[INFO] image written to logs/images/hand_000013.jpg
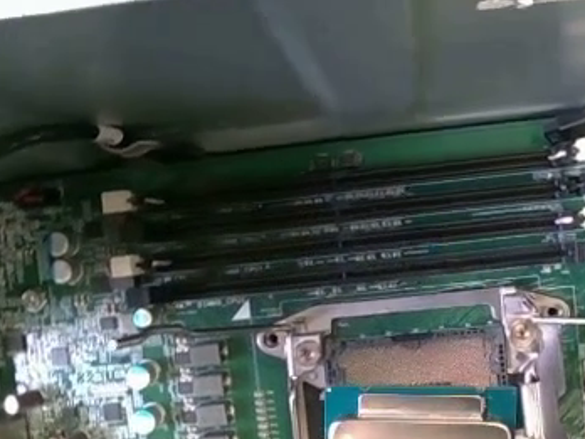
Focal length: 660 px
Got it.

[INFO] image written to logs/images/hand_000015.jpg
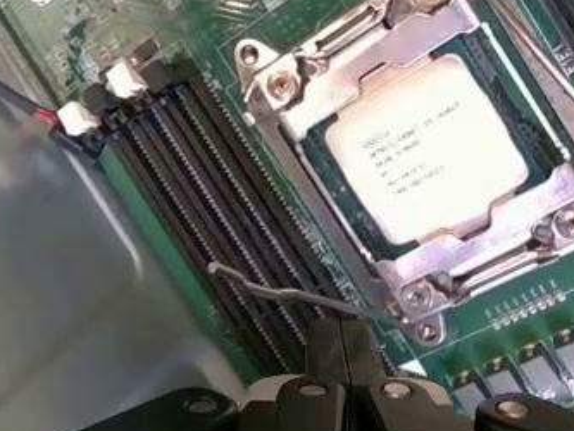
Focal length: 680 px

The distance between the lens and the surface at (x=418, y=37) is 17 centimeters.
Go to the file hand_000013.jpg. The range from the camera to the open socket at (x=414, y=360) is 21 centimeters.
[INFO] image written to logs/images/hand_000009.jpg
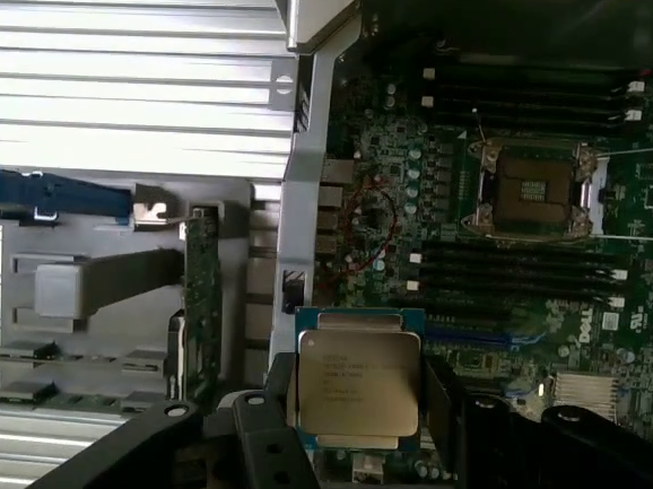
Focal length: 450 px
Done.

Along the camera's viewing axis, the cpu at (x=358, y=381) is 14 centimeters out.
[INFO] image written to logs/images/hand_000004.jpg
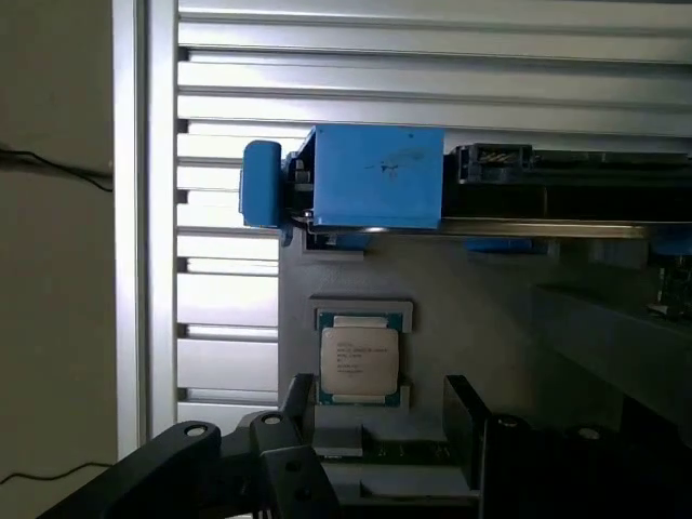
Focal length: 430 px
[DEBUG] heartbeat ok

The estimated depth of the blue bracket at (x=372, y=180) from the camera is 8 centimeters.
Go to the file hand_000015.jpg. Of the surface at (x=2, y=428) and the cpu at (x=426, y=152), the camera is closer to the surface at (x=2, y=428).
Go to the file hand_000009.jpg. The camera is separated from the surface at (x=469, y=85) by 34 centimeters.
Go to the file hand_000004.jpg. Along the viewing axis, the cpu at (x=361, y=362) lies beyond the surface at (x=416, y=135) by 14 centimeters.
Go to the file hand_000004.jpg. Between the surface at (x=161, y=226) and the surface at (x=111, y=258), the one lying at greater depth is the surface at (x=111, y=258).
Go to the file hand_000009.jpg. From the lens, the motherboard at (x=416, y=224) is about 35 centimeters away.
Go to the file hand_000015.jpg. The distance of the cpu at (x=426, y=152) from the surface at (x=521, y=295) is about 5 centimeters.
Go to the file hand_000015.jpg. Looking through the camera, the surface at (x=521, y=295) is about 19 centimeters away.
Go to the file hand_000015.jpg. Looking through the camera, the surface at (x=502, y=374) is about 19 centimeters away.
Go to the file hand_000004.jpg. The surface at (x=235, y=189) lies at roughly 24 centimeters from the camera.
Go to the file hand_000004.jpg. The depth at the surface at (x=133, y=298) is 24 centimeters.
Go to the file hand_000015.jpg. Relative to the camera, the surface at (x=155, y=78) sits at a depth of 18 centimeters.
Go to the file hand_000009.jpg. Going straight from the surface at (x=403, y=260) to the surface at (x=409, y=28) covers 17 centimeters.
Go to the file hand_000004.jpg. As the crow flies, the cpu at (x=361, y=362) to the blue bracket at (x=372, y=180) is 16 centimeters.
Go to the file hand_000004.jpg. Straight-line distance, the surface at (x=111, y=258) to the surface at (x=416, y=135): 114 centimeters.
